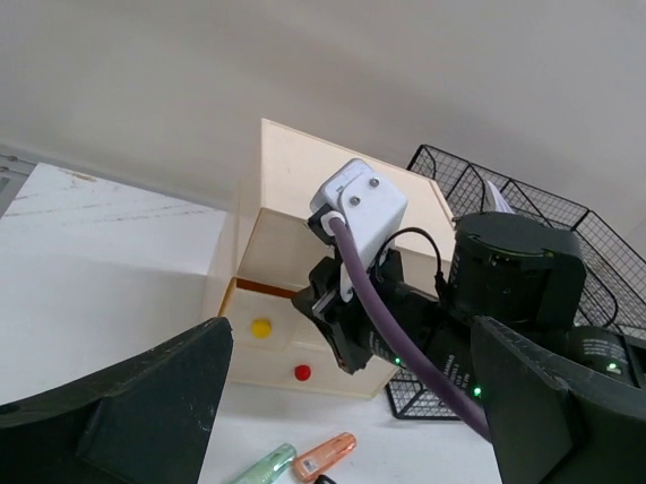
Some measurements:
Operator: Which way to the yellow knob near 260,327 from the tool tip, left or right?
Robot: left
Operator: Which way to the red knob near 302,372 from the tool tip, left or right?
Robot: left
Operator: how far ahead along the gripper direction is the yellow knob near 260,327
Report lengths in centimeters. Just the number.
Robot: 16.0
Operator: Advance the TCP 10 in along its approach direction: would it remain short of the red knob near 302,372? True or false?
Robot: False.
